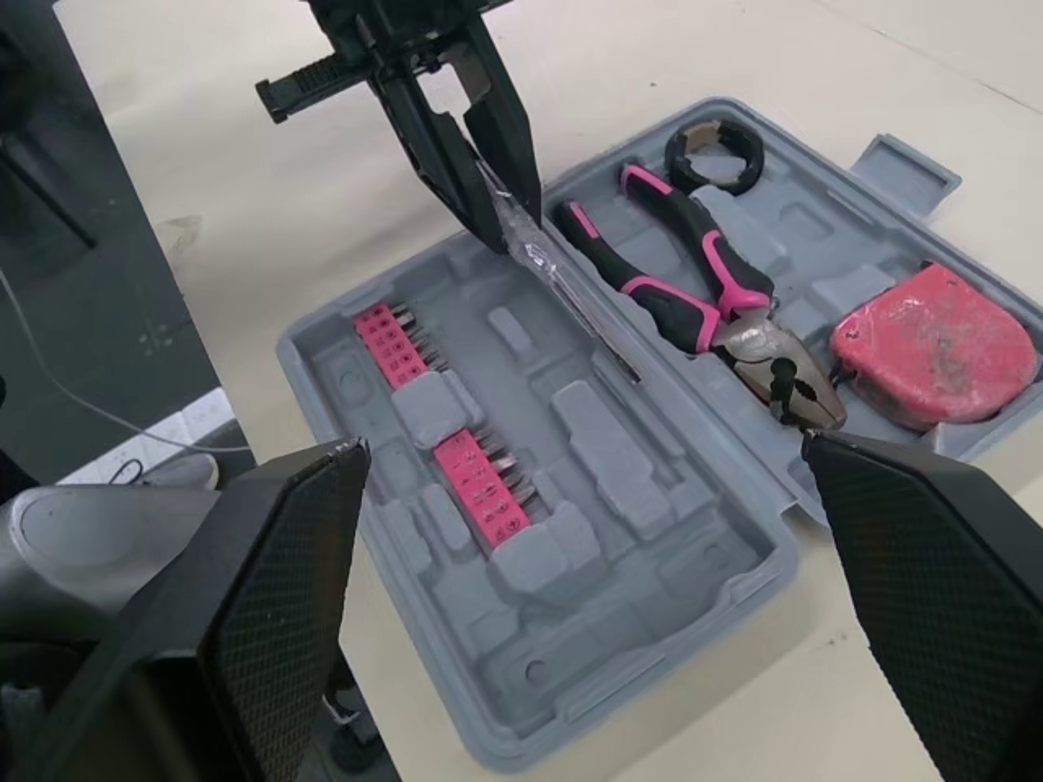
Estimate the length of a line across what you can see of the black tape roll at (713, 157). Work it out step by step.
Real span ≈ 4.5 cm
Edge pixels: (665, 157), (763, 157)
Span in pixels = 763 - 665 = 98 px
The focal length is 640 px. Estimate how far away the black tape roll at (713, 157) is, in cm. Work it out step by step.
Distance = focal length · real span / span in pixels = 640 · 4.5 / 98 = 29.4 cm
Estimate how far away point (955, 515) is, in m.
0.068
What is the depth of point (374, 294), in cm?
27.7
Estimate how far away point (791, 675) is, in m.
0.204
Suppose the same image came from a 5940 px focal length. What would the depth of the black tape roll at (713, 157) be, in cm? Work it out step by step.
Distance = focal length · real span / span in pixels = 5940 · 4.5 / 98 = 272.8 cm
